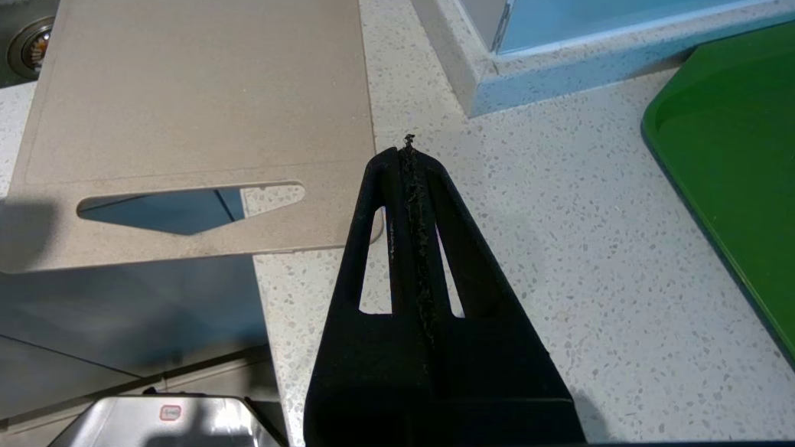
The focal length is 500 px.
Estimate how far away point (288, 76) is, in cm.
38.7
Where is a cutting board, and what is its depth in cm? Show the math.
Position in the image: (201, 58)
Opposite edges: (36, 89), (367, 89)
Span in the image = 367 - 36 = 331 px
Real span ≈ 26.1 cm
Distance = focal length × real span / span in the image = 500 × 26.1 / 331 = 39.4 cm
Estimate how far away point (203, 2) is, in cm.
42.4
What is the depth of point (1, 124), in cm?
38.3
